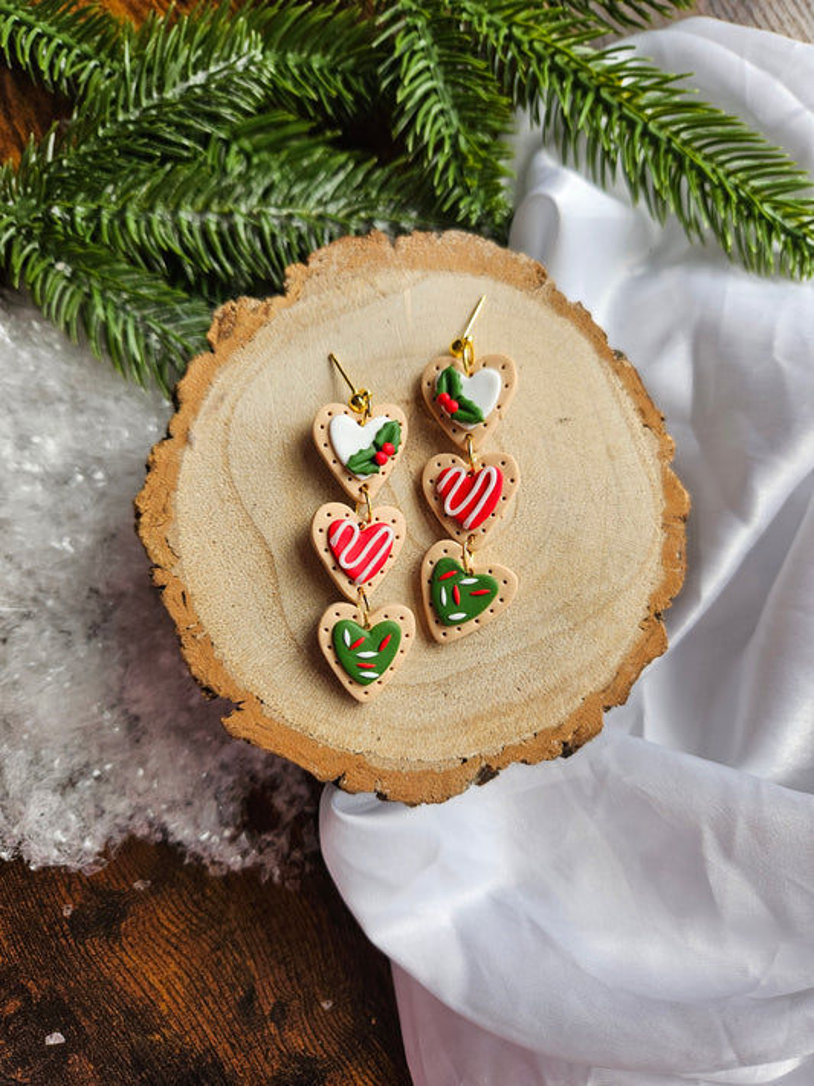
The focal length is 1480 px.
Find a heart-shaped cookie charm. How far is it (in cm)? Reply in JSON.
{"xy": [365, 645], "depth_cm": 26.2}
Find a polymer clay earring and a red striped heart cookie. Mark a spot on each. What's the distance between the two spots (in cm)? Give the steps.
Polymer clay earring: at (361, 541), depth ≈ 26.7 cm
Red striped heart cookie: at (356, 546), depth ≈ 26.6 cm
Difference in the image plane ≈ 0.1 cm
Depth difference = 26.7 - 26.6 = 0.1 cm
Distance = √(difference in the image plane² + depth difference²) = √(0.1² + 0.1²) = 0.1 cm
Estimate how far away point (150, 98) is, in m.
0.288
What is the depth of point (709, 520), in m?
0.311
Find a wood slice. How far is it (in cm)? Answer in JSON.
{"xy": [544, 535], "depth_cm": 27.7}
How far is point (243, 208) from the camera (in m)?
0.294
